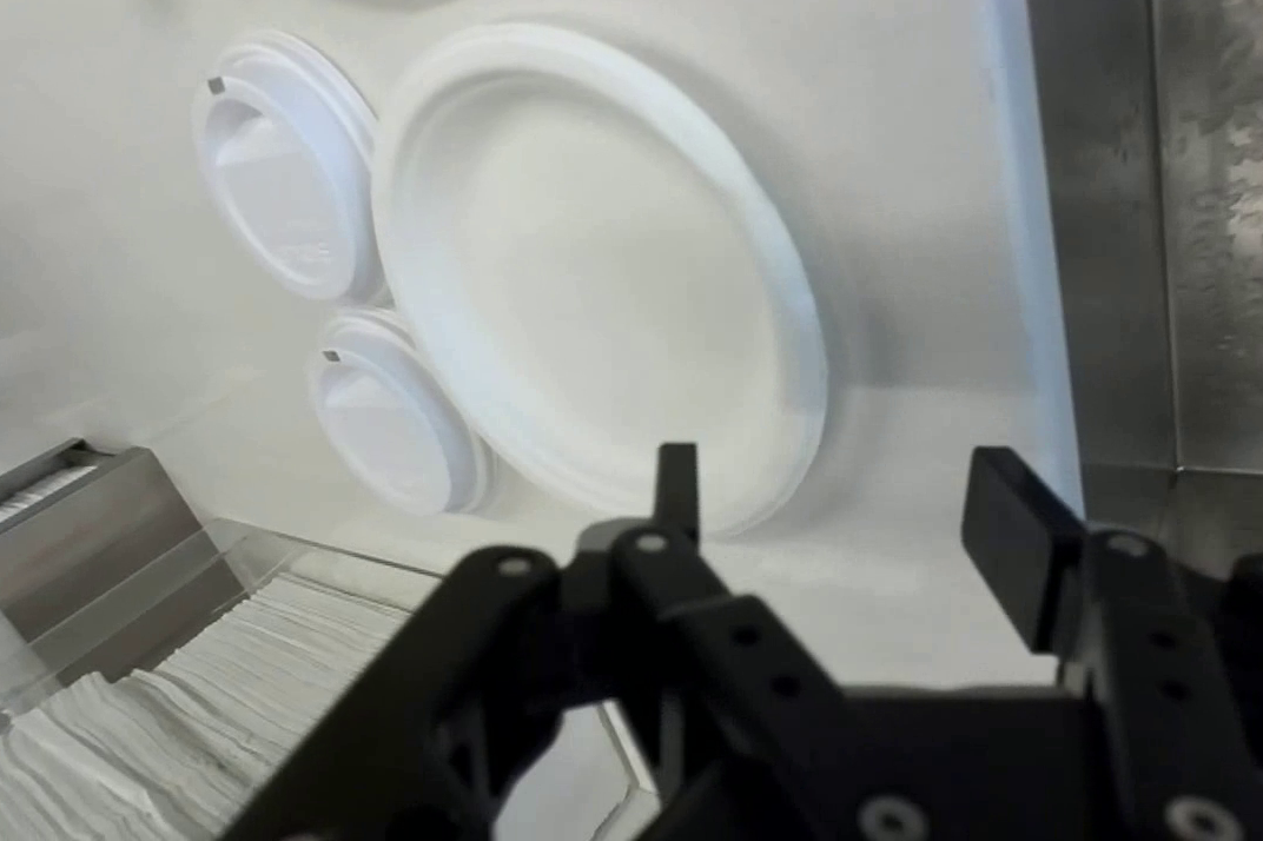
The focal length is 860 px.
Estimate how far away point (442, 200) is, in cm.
24.4
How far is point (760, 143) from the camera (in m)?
0.191
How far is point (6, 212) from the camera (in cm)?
47.2
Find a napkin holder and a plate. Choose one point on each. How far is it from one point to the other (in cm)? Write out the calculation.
Napkin holder: at (103, 524), depth ≈ 53.5 cm
Plate: at (609, 276), depth ≈ 23.6 cm
Gap across the image ≈ 35.1 cm
Depth gap = 53.5 − 23.6 = 29.9 cm
Straight-line distance = √(gap across the image² + depth gap²) = √(35.1² + 29.9²) = 46.1 cm
